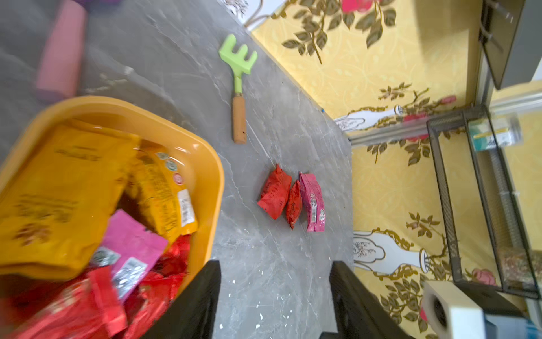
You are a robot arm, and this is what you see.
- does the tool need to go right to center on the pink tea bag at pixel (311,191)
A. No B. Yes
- B
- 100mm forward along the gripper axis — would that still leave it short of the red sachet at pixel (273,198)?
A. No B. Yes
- B
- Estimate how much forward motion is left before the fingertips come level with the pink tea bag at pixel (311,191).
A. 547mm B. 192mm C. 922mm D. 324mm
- D
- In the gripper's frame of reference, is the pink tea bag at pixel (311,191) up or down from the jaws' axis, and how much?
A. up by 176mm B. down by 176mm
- B
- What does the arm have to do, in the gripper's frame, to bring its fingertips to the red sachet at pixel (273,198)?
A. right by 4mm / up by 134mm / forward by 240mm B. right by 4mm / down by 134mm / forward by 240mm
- B
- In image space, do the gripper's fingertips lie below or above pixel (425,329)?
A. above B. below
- A
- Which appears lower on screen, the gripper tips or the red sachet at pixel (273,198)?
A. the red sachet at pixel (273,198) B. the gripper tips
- B
